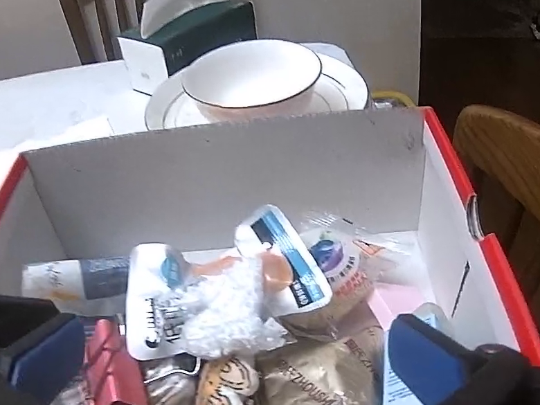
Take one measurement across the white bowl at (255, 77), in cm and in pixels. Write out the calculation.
Physical span ≈ 11.5 cm
Edge pixels: (183, 84), (321, 73)
Apparent span = √((321 - 183)² + (84 - 73)²) = 138 px
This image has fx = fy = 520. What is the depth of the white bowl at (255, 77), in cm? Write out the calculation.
Depth = focal length · physical span / apparent span = 520 · 11.5 / 138 = 43.3 cm
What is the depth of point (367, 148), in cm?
32.9
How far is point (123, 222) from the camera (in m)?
0.374
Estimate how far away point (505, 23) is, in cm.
233.5
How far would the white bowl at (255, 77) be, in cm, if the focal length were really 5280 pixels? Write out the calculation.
Depth = focal length · physical span / apparent span = 5280 · 11.5 / 138 = 440.0 cm
